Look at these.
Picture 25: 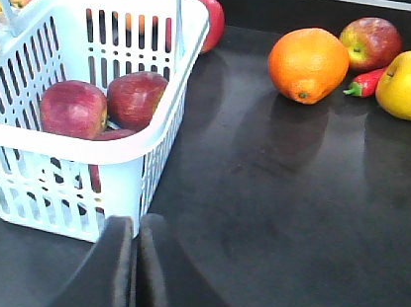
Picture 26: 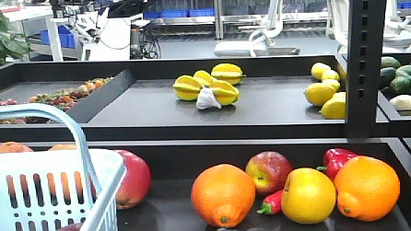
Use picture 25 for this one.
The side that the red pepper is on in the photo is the right.
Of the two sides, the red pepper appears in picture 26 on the right.
